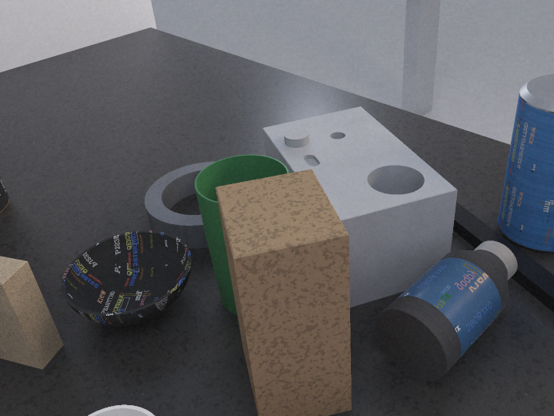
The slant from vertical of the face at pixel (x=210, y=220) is 2°.
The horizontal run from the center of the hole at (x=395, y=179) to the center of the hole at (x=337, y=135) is 8.0 centimetres.
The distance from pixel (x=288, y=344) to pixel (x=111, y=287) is 19.3 centimetres.
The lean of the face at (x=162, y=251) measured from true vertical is 32°.
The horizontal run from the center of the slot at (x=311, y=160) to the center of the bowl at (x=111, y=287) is 15.1 centimetres.
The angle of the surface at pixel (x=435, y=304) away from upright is 78°.
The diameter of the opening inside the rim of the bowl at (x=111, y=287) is 8.8 centimetres.
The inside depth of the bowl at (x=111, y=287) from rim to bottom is 2.8 centimetres.
